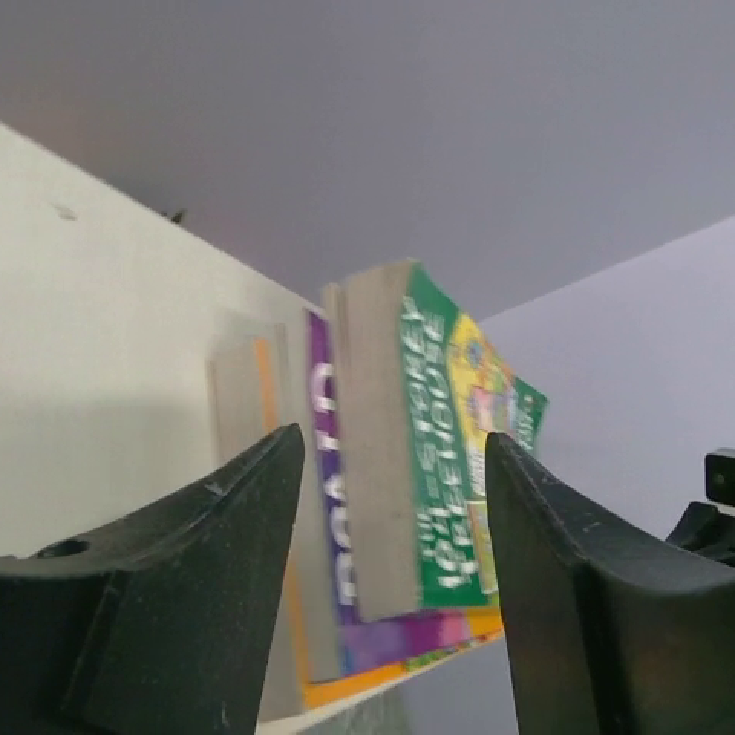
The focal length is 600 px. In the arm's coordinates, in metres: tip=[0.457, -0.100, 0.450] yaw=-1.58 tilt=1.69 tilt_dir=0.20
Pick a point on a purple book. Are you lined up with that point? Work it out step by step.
Purple book: pixel (395, 639)
Where the gripper would land if lowered vertically: (143, 545)
Gap right in the picture ≈ 0.080 m
Gap up in the picture ≈ 0.000 m
Picture right, in the arm's axes = (cos(yaw), sin(yaw)) = (cos(-1.58), sin(-1.58)) = (-0.009, -1.000)
Picture up, in the arm's axes = (-sin(yaw), cos(yaw)) = (1.000, -0.009)
Move = gap right × picture right + gap up × picture up = 0.080 × (-0.009, -1.000) + 0.000 × (1.000, -0.009) = (-0.001, -0.080) m
Goal = tip + move = (0.457, -0.100) + (-0.001, -0.080) = (0.456, -0.180) m
Length of the move = √((-0.001)² + (-0.080)²) = 0.080 m
Lined up (within 0.02 m)? 0.080 ≥ 0.02, so no
